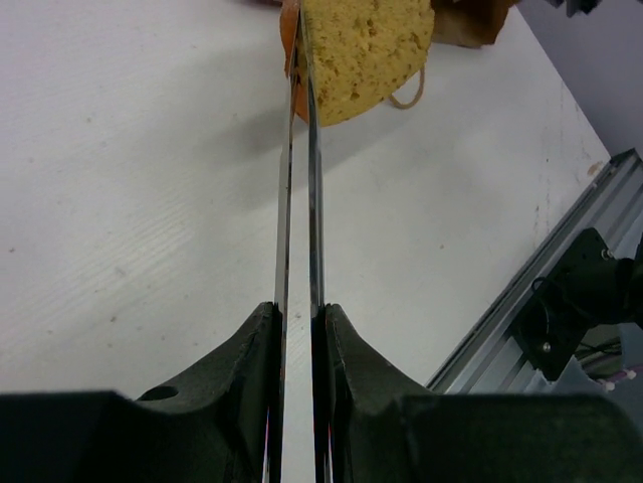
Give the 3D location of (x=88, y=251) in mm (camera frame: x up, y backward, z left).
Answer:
(-4, -243, 150)

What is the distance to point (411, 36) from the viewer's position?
0.252 metres

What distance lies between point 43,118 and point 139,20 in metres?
0.106

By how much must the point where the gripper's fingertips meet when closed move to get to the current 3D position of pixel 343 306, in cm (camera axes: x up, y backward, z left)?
(-2.4, -16.3, -2.0)

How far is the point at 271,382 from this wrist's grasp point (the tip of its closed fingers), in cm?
3.3

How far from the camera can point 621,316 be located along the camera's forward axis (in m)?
0.361

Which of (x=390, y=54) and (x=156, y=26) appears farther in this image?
(x=156, y=26)

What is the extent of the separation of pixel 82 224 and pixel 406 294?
0.249 meters

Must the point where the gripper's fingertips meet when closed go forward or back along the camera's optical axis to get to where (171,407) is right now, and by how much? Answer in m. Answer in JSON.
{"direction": "back", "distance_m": 0.089}

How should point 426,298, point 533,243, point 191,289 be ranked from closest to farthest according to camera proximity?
point 191,289, point 426,298, point 533,243

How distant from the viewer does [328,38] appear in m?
0.220

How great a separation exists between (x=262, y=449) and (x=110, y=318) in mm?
179

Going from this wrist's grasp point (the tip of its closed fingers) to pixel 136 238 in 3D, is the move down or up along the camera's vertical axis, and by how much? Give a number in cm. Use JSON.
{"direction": "up", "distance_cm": 2.8}

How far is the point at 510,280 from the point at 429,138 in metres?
0.168

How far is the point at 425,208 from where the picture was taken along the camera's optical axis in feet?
1.226

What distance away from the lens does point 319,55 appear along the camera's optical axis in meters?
0.219

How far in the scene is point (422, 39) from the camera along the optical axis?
25.6 cm

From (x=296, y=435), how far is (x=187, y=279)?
5.21 inches

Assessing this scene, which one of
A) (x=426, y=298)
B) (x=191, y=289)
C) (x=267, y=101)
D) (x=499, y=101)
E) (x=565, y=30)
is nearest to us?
(x=191, y=289)

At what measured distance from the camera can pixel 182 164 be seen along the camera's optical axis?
28.2 cm

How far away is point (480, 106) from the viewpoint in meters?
0.447

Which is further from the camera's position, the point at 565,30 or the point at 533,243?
the point at 565,30

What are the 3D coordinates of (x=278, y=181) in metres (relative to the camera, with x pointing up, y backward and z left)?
(0.050, -0.312, 0.039)

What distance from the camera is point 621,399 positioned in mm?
432

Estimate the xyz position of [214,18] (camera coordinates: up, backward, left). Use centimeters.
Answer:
(18.7, -32.1, 9.4)

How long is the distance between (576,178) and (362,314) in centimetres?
37.3

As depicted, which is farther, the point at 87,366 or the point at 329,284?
the point at 329,284
